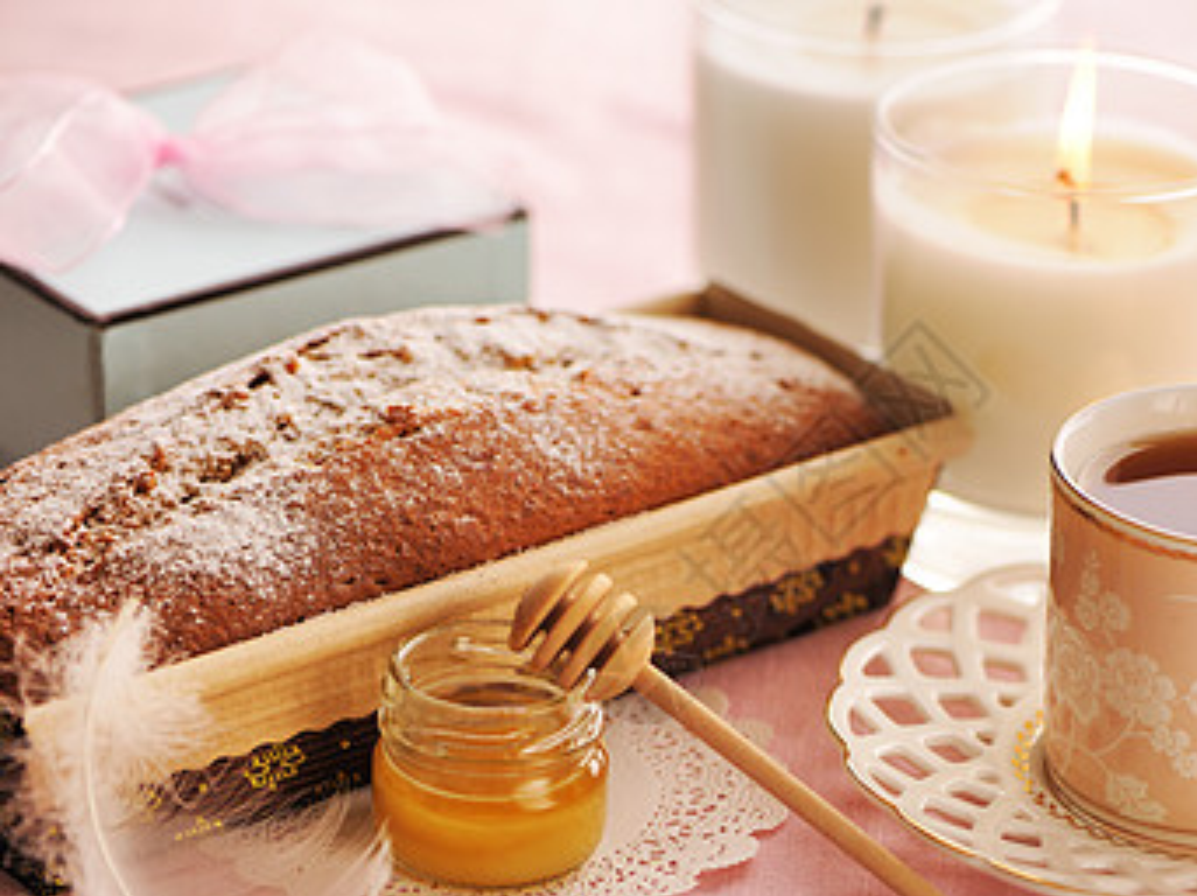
Tell me which of the glass candle holder at (1055, 264) and the honey dipper at (624, 659) sits nearer to the lens.
(A) the honey dipper
(B) the glass candle holder
A
how far away is the glass jar of honey at (484, 761) from the camera in this shot
(A) 295.0 centimetres
(B) 134.7 centimetres
(C) 61.5 centimetres
C
Estimate the distance that separates the white lace doily at (638, 834) and the glass jar of honey at (484, 761).
(A) 6.1 centimetres
(B) 2.8 centimetres
(C) 1.9 centimetres
(D) 4.1 centimetres
D
How far away does the white lace doily at (638, 834) sit from the point where this was shot?
(A) 42.2 centimetres
(B) 98.0 centimetres
(C) 27.6 centimetres
(D) 64.3 centimetres
D
For the log: distance between the glass candle holder at (1055, 264) and the honey dipper at (624, 659)?
(A) 15.3 centimetres
(B) 24.5 centimetres
(C) 9.5 centimetres
(D) 39.2 centimetres
A
